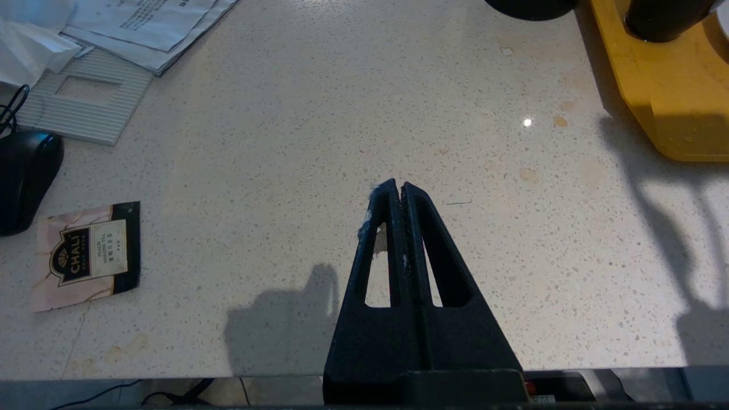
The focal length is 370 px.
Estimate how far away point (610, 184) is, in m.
0.363
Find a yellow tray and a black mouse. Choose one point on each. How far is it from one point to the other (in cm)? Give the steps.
Yellow tray: pixel (672, 74), depth ≈ 41.9 cm
Black mouse: pixel (31, 148), depth ≈ 36.9 cm
Difference across the image ≈ 69.6 cm
Depth difference = 41.9 - 36.9 = 5.0 cm
Straight-line distance = √(difference across the image² + depth difference²) = √(69.6² + 5.0²) = 69.8 cm
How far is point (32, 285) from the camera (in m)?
0.339
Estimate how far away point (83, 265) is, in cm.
34.5
